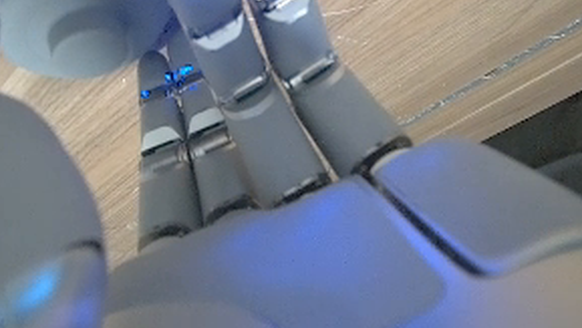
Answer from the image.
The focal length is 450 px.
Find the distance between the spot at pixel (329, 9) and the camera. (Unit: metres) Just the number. 0.219
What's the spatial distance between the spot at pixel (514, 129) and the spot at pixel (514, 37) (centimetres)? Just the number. 31.6
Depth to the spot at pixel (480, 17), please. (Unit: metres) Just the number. 0.297
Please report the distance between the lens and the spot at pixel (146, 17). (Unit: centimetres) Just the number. 13.9
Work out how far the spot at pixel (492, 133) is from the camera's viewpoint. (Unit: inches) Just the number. 25.0
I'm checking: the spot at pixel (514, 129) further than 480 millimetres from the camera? yep
